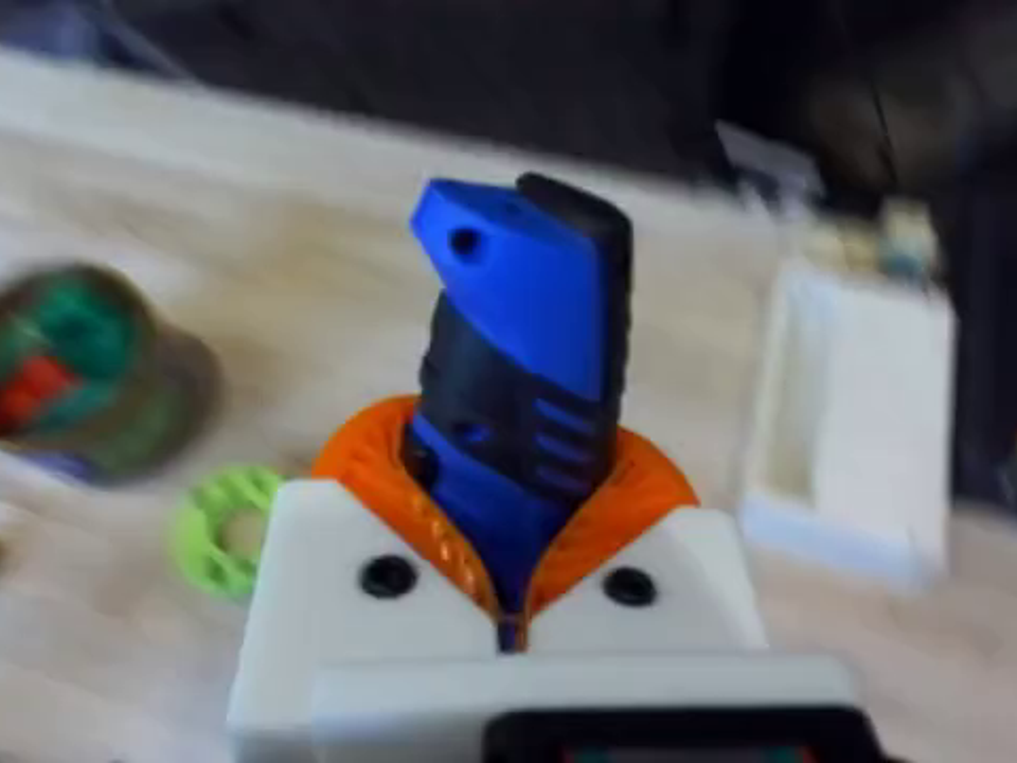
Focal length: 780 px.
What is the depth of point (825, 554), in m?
0.507
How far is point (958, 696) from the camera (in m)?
0.484
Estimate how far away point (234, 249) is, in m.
0.658
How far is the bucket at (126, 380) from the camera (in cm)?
49.3
